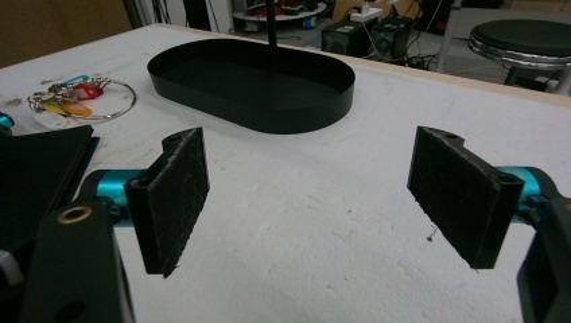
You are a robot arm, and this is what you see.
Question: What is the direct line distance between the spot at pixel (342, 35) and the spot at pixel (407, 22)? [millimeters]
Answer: 451 mm

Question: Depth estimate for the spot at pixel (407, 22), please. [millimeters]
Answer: 1676 mm

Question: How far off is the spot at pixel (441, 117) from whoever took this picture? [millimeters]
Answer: 314 mm

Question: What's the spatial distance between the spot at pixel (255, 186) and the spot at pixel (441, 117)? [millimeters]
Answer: 216 mm

